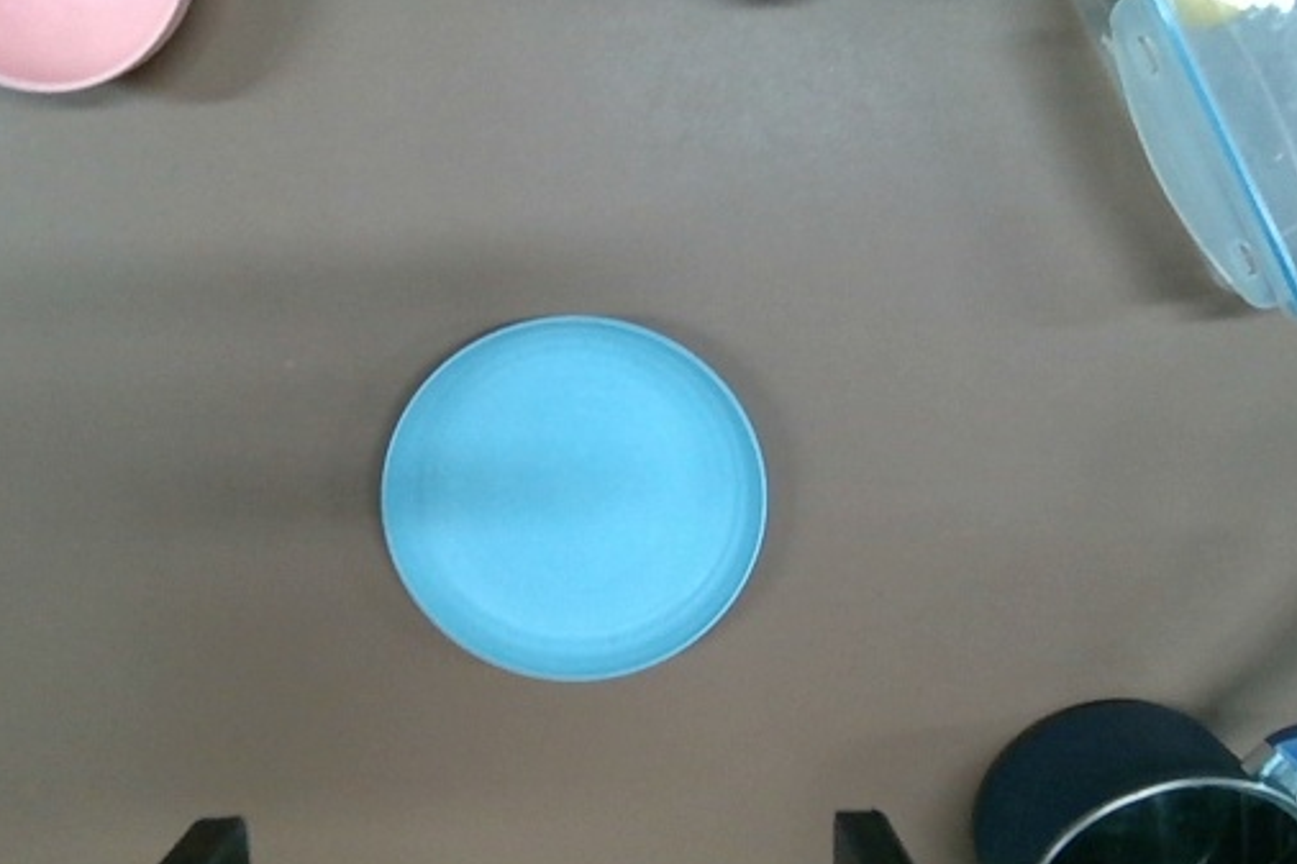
The blue plate located at (572, 475) is roughly 8 inches across.
The blue plate located at (572, 475) is at a depth of 21 inches.
